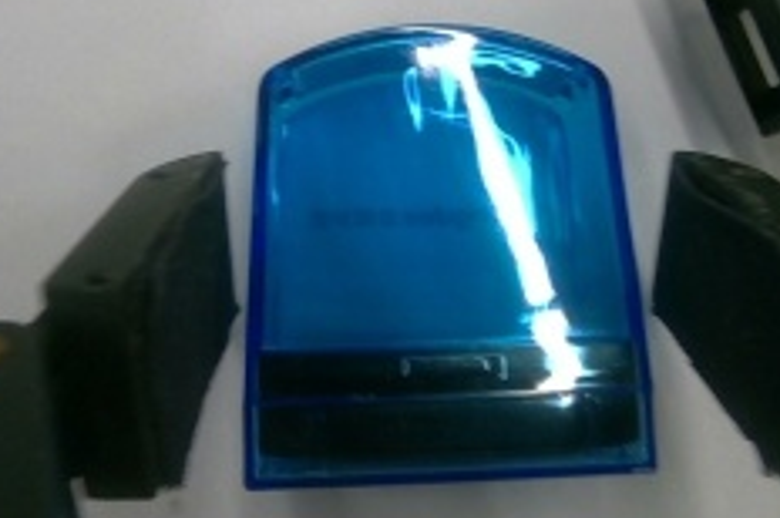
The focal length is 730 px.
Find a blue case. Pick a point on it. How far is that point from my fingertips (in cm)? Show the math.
Where the fingertips would meet: at (449, 278), depth ≈ 11.2 cm
Blue case: at (445, 264), depth ≈ 9.3 cm
Ahead = object depth - fingertip depth = 9.3 - 11.2 = -1.9 cm
Right of the fingertips ≈ -0.2 cm
Down from the fingertips ≈ -0.3 cm
Total distance = sqrt(ahead^2 + right^2 + down^2) = sqrt((-1.9)^2 + (-0.2)^2 + (-0.3)^2) = 1.9 cm
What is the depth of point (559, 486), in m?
0.105
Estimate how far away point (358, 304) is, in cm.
9.1
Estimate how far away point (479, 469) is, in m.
0.088
